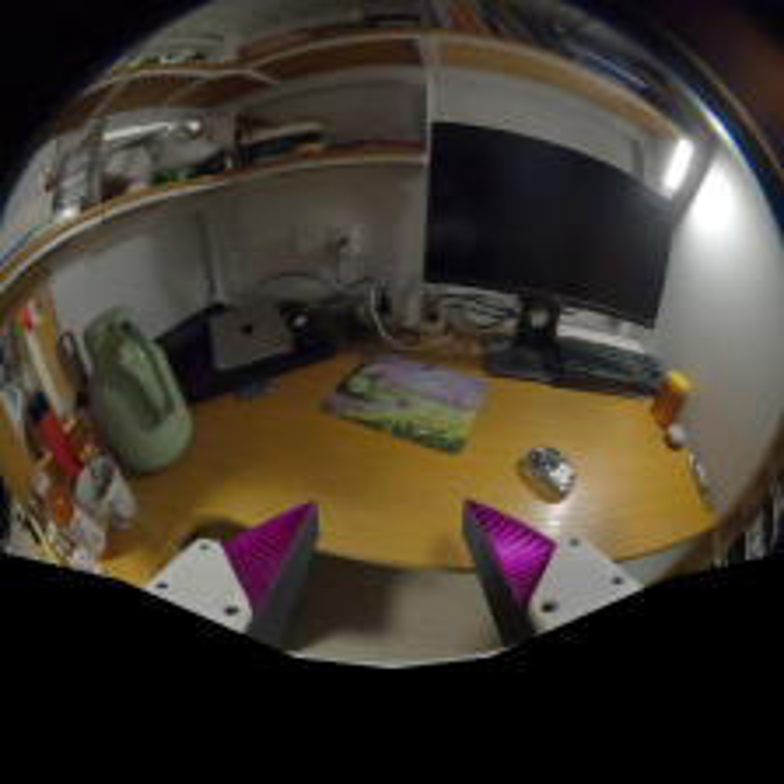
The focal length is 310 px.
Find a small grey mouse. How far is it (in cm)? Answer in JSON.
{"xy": [547, 470], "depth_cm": 40.4}
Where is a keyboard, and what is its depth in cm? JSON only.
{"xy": [579, 358], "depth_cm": 60.3}
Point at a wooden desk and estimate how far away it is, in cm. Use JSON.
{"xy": [334, 474], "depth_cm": 43.4}
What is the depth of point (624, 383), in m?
0.57
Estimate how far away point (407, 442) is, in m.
0.49
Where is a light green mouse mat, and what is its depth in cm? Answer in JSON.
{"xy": [407, 397], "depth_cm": 57.8}
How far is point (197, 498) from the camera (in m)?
0.37
